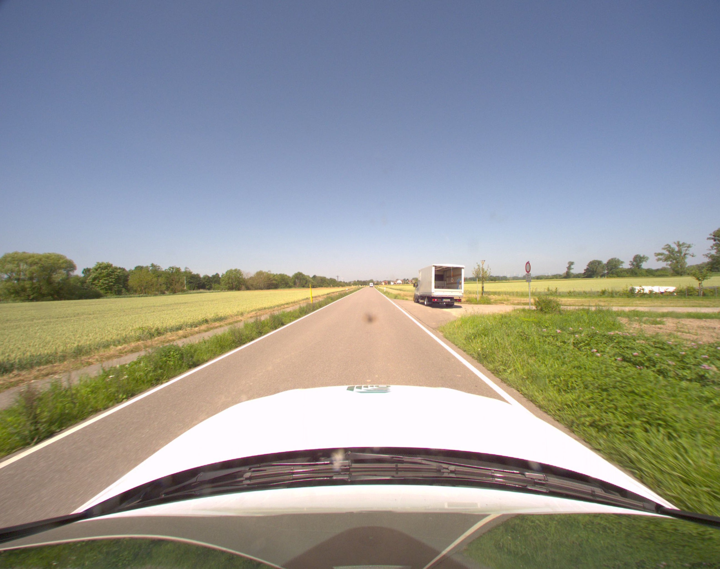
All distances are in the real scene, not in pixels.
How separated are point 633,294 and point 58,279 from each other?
5011 inches

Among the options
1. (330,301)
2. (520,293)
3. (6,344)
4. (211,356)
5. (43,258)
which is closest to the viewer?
(211,356)

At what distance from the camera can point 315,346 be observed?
6.76m

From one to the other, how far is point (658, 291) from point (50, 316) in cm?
6186

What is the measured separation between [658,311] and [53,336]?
28.1 m

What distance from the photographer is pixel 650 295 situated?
2643 cm

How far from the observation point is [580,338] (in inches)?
245

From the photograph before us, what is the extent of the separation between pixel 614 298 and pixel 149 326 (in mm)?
37943

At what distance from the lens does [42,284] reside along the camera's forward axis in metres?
75.6

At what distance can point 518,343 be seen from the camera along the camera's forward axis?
5386 mm

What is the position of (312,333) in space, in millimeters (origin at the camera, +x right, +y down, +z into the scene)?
(-1716, 1637, 8802)

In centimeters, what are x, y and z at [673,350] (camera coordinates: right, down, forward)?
(577, 124, 503)

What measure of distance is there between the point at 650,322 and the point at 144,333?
826 inches

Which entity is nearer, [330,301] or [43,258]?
[330,301]

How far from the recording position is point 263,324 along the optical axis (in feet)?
33.3

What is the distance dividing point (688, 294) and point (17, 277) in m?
131

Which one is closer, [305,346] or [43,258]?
[305,346]

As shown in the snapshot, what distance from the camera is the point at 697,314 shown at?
1296 cm

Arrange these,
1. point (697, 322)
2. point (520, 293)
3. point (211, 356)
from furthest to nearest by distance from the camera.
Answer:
point (520, 293) > point (697, 322) > point (211, 356)

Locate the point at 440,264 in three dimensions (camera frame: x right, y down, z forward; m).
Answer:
(4.93, -1.18, 17.66)

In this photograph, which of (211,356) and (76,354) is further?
(76,354)

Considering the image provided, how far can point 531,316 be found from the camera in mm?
11524

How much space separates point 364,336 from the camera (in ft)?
25.6
